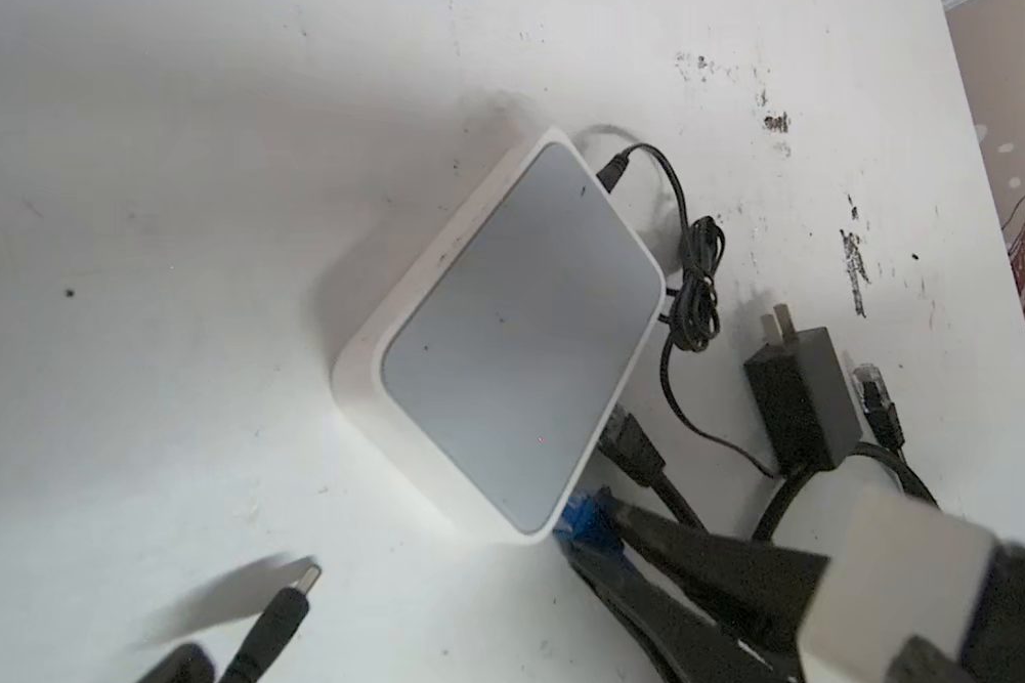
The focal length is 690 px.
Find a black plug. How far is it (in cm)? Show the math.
Position in the image: (794, 375)
Opposite edges: (774, 317), (829, 469)
Size in pixels = sqrt((829 - 774)**2 + (469 - 317)**2) = 162 px
Actual size ~ 6.7 cm
Depth = focal length * actual size / size in pixels = 690 * 6.7 / 162 = 28.5 cm
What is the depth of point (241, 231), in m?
0.17
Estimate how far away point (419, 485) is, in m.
0.19
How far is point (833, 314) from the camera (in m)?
0.36
